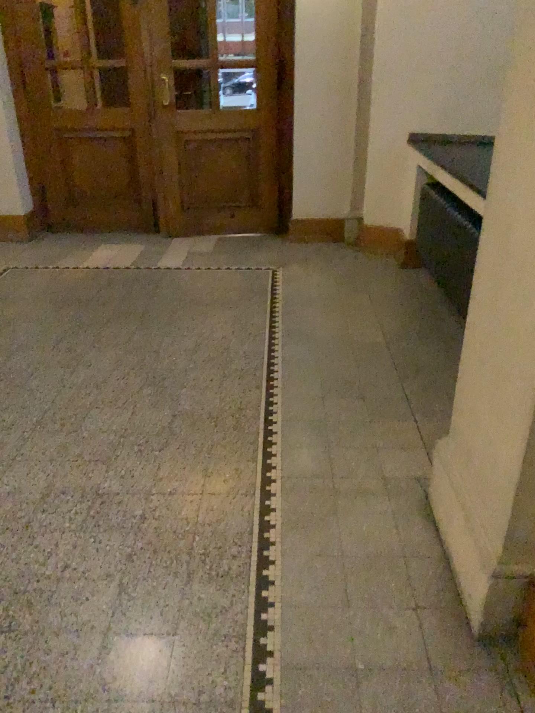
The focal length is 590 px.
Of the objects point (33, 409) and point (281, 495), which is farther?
point (33, 409)

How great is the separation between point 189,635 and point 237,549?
1.17ft

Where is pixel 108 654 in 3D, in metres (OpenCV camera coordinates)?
(-0.43, 0.84, 1.62)

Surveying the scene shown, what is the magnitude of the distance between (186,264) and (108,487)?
274 cm

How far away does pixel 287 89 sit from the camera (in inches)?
193

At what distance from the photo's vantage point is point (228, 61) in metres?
4.91

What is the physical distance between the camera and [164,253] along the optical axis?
4.97 metres

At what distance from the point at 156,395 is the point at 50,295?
1.70m

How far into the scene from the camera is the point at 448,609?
1.75 metres

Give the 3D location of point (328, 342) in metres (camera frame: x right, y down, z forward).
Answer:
(0.36, -0.04, 3.40)

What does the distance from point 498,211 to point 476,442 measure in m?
0.64

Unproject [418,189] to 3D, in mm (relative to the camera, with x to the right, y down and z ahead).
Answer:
(1011, -1063, 3934)

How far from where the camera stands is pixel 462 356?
5.78 feet

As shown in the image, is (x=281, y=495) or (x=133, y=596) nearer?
(x=133, y=596)

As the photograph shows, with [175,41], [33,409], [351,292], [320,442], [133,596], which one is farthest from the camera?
[175,41]

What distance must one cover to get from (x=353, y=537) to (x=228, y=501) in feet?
1.58

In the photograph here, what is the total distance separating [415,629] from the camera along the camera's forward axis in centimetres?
169

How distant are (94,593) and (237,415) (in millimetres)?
1091

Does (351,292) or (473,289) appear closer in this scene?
(473,289)

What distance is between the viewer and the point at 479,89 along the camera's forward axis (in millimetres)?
4109

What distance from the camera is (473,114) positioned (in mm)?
4176

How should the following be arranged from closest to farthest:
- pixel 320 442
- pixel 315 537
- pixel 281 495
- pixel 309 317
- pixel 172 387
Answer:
1. pixel 315 537
2. pixel 281 495
3. pixel 320 442
4. pixel 172 387
5. pixel 309 317

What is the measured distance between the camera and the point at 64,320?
375 cm
